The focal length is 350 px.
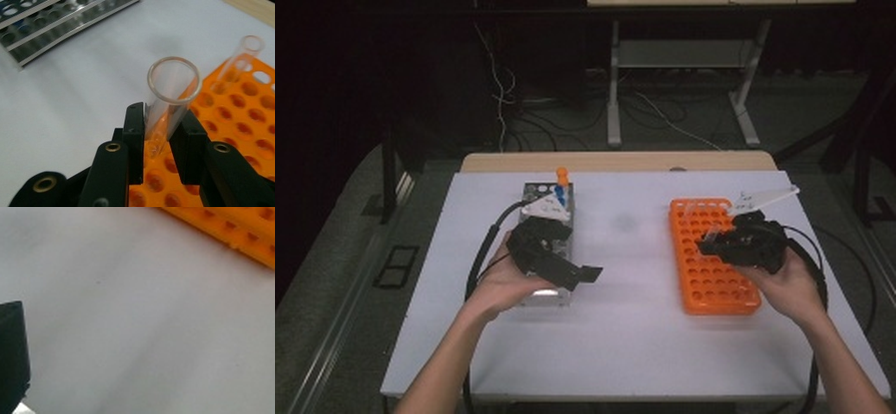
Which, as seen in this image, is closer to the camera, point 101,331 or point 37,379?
point 37,379

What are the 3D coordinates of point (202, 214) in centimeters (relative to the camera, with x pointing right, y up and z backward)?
(5.9, 8.6, -30.0)

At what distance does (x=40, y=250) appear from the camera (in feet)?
0.954

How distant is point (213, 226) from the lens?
296 millimetres

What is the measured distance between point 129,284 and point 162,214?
0.087m

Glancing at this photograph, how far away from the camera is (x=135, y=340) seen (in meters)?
0.259

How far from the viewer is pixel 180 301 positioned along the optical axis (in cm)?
27.8

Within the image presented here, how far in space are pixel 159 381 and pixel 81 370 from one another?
0.180ft

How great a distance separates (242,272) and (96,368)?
15.1cm

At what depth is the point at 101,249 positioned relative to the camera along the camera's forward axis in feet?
0.974

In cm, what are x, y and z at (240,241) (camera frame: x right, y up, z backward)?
(9.0, 6.0, -29.0)

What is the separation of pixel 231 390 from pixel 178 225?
0.158m

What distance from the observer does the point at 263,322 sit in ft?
0.905

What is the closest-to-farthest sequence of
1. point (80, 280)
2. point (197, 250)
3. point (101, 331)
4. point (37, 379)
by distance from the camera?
point (37, 379), point (101, 331), point (80, 280), point (197, 250)

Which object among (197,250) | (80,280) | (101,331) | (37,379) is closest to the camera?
(37,379)

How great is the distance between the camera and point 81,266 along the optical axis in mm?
287

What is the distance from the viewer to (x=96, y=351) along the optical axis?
0.829 ft

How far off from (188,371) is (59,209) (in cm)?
18.6

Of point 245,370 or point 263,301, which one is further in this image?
point 263,301

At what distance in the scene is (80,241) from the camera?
30.0 centimetres

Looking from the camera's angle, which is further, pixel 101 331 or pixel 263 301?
pixel 263 301

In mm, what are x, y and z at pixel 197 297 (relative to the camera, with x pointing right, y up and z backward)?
(50, 11, -282)

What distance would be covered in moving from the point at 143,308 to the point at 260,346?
0.096 m
